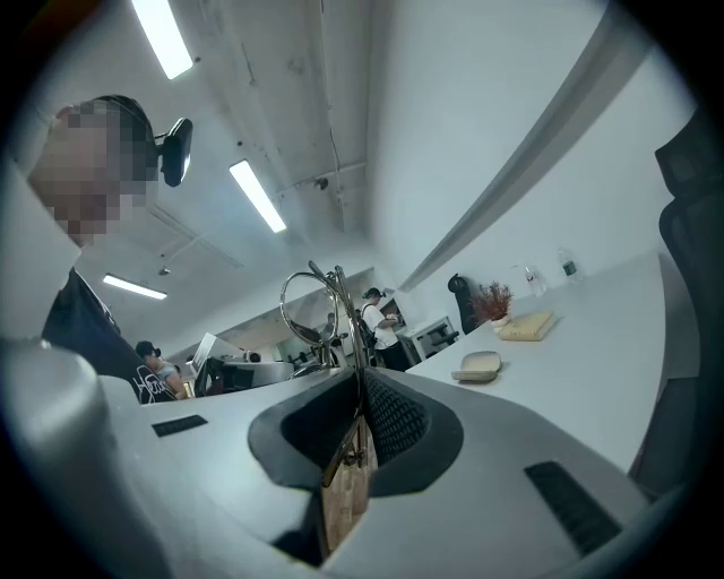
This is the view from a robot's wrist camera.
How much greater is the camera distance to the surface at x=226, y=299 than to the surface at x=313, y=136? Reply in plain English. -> I'd say 161 cm.
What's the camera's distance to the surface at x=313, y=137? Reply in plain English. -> 160 cm from the camera.
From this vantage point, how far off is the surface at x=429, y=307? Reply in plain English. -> Estimated at 262 cm.
